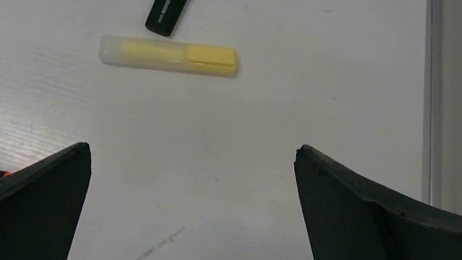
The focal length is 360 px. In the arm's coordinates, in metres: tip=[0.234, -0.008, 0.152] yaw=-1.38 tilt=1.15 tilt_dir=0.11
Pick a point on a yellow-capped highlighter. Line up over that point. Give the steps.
Yellow-capped highlighter: at (118, 51)
Going straight down, the gripper lands at: (169, 178)
Gap right in the image ≈ -0.046 m
Gap up in the image ≈ 0.105 m
Image right, in the arm's axes = (cos(yaw), sin(yaw)) = (cos(-1.38), sin(-1.38)) = (0.190, -0.982)
Image up, in the arm's axes = (-sin(yaw), cos(yaw)) = (0.982, 0.190)
Move = gap right · image right + gap up · image up = -0.046 · (0.190, -0.982) + 0.105 · (0.982, 0.190) = (0.094, 0.065) m
New position = tip + move = (0.234, -0.008) + (0.094, 0.065) = (0.328, 0.057) m
Length of the move = √(0.094² + 0.065²) = 0.114 m
Lined up already (within 0.02 m)? 0.114 ≥ 0.02, so no
